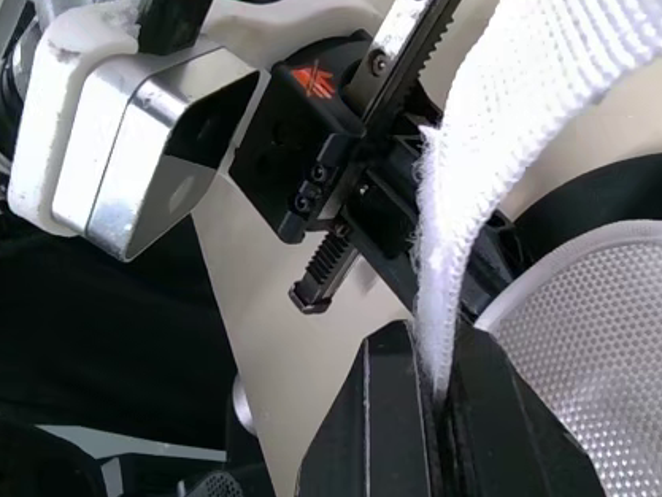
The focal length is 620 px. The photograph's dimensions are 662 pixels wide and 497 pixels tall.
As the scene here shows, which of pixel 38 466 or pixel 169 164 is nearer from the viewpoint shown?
pixel 169 164

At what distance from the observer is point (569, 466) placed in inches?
2.44

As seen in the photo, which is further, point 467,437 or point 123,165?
point 123,165

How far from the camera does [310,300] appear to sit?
0.21 metres

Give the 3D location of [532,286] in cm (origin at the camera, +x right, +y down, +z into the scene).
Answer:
(4.5, 0.9, 13.3)

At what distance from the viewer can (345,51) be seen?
6.64 inches

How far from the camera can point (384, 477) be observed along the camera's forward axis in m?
0.06

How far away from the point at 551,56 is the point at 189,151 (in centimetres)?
9.1

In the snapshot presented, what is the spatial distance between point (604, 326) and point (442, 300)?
73mm

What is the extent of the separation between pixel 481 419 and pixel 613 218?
0.390ft

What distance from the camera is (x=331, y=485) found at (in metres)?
0.06

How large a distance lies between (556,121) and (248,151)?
4.35 inches

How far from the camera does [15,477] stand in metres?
0.26

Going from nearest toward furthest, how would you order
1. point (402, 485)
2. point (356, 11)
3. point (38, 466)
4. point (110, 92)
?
point (402, 485) < point (110, 92) < point (356, 11) < point (38, 466)

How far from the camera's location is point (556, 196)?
18.2 cm

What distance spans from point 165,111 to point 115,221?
0.097 ft

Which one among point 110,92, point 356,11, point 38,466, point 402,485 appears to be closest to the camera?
point 402,485

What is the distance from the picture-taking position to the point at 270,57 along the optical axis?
165 mm

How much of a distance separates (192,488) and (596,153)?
1.068 feet

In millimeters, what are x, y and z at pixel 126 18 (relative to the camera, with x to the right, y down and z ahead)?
(-42, -47, 134)

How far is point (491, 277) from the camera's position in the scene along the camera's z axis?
6.29 inches

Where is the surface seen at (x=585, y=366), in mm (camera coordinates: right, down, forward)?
(54, 25, 126)

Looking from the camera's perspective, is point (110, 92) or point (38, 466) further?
point (38, 466)
